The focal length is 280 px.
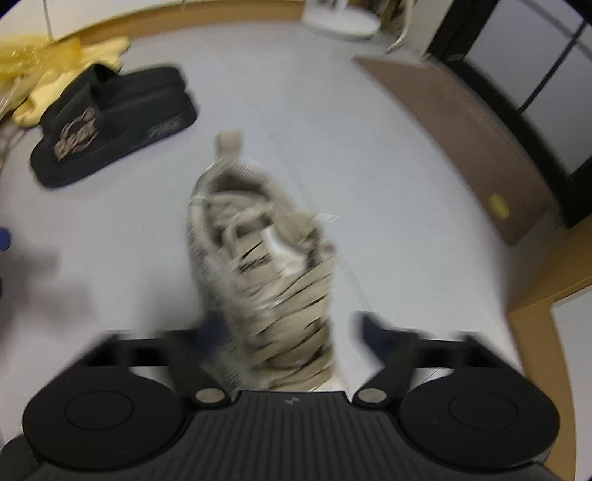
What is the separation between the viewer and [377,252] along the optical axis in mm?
341

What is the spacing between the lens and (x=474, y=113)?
0.61 m

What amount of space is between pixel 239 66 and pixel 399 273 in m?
0.50

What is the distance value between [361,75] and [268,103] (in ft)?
0.92

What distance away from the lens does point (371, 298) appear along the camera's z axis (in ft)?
1.03

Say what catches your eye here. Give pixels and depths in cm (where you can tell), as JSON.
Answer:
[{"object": "grey patterned sneaker", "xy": [258, 266]}, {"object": "brown mat", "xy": [462, 140], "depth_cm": 51.3}]

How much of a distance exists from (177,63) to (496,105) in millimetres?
876

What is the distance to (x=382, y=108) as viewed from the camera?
19.15 inches

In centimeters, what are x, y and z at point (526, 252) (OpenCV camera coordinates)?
(47.8, 0.4, 41.7)

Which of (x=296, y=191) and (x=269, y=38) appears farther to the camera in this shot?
(x=269, y=38)

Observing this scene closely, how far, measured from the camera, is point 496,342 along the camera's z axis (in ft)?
1.05

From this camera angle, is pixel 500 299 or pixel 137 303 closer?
pixel 137 303

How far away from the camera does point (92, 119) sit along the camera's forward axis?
26.4 centimetres

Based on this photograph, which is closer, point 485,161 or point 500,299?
point 500,299

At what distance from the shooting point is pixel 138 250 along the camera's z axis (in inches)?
11.13

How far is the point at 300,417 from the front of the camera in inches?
1.99

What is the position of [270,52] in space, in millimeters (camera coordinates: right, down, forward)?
(-57, -457, 515)

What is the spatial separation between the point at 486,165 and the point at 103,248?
0.73 m
